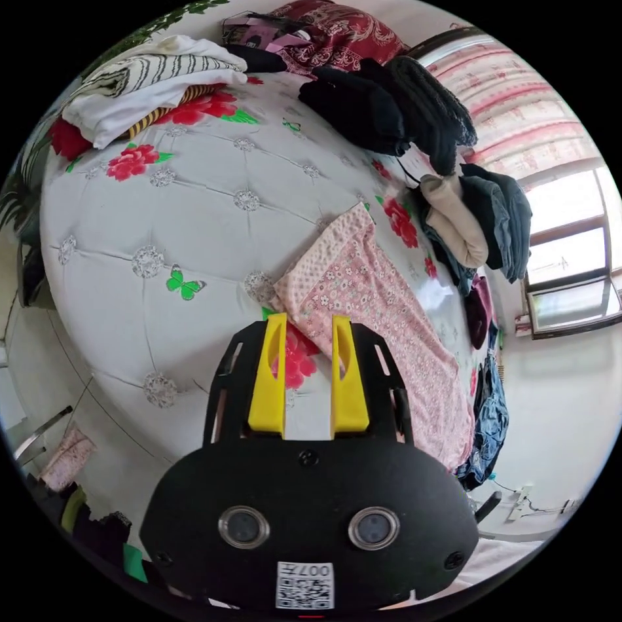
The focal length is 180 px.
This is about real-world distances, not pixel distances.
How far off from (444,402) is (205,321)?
58.3 centimetres

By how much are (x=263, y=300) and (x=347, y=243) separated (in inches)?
6.15

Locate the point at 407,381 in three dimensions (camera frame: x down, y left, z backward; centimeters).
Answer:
(13.3, -18.4, -30.8)

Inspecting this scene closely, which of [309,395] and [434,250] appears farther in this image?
[434,250]

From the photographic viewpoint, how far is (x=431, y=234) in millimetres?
455

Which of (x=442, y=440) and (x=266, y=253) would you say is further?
(x=442, y=440)

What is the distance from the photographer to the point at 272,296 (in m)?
0.205

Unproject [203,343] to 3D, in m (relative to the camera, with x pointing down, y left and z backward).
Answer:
(0.030, 0.103, -0.157)

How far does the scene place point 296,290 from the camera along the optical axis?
8.21 inches

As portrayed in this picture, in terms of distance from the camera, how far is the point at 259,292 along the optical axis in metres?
0.198

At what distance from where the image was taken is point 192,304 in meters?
0.158

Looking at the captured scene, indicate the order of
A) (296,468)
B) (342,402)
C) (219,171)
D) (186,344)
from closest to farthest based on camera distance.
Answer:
(296,468) < (342,402) < (186,344) < (219,171)

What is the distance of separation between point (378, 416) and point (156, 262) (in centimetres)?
21.6

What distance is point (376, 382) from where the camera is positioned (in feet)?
0.250

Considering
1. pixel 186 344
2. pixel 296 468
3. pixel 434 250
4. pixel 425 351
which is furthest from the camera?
pixel 434 250

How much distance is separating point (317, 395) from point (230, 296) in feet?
0.498

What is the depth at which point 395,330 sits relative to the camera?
0.308 metres

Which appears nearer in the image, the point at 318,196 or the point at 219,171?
the point at 219,171

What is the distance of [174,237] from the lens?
0.156 m

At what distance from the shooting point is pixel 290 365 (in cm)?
20.1

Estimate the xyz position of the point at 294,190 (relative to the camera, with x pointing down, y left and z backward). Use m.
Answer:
(-0.182, 0.025, -0.247)

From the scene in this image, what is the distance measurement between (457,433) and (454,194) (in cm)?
82.6

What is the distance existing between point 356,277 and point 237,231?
0.576 ft
